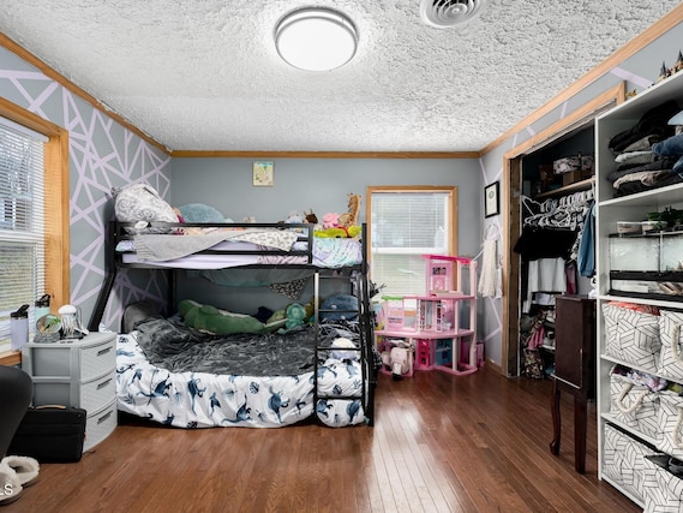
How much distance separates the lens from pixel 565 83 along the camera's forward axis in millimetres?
2587

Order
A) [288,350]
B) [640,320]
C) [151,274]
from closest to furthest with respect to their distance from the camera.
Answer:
[640,320] → [288,350] → [151,274]

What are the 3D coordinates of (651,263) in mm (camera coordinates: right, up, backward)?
(1533, -36, -1833)

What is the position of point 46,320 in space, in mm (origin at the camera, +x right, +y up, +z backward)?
(-1772, -382, -2137)

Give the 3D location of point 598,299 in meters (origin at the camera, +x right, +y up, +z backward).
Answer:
(1.31, -0.22, -1.89)

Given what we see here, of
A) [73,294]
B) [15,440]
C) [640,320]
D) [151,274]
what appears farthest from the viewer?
[151,274]

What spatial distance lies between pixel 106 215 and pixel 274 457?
2328 millimetres

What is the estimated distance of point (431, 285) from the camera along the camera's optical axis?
3.81m

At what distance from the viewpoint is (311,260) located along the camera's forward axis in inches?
112

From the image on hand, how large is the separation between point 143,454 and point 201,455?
0.34 meters

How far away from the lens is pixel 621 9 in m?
1.82

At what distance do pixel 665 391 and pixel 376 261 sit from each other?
9.75 ft

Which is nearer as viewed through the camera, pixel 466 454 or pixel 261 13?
pixel 261 13

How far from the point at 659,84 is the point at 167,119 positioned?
336 centimetres

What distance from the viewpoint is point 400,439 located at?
7.56ft

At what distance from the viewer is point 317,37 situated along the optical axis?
186 centimetres

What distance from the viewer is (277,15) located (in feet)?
5.90

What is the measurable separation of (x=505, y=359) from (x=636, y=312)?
2.09 m

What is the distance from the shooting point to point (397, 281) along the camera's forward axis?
434cm

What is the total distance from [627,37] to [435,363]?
3.01 metres

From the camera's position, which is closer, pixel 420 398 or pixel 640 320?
pixel 640 320

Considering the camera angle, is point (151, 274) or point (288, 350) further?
point (151, 274)

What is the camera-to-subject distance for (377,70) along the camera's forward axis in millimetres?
2357
